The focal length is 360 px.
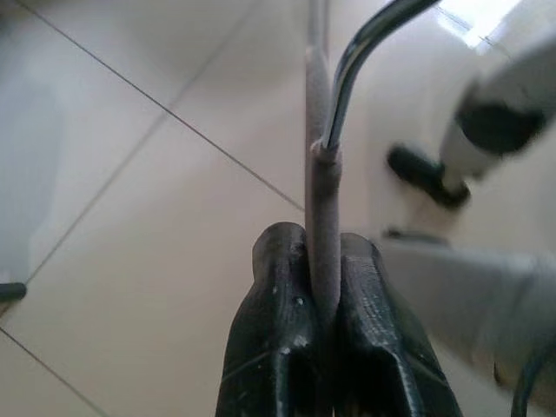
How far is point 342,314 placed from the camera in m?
0.063

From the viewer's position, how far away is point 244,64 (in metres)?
0.808

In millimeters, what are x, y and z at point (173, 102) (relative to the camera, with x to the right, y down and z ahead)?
(-245, -248, 797)

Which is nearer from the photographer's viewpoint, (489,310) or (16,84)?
(489,310)

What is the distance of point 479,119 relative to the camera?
405 mm

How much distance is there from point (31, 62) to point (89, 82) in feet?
0.519

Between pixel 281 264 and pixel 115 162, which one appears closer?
pixel 281 264

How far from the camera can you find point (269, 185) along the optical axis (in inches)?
29.85

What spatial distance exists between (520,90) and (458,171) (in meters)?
0.269

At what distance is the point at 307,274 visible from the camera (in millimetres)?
70

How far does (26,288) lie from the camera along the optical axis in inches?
29.19

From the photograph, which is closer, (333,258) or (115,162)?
(333,258)

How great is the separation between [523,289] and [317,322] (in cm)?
20.1

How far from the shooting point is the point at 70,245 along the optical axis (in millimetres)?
761

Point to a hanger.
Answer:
(323, 203)

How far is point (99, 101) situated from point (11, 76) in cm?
23.1

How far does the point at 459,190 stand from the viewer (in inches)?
28.48

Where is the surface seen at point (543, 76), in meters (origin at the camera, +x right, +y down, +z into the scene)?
(0.249, -0.128, 0.329)
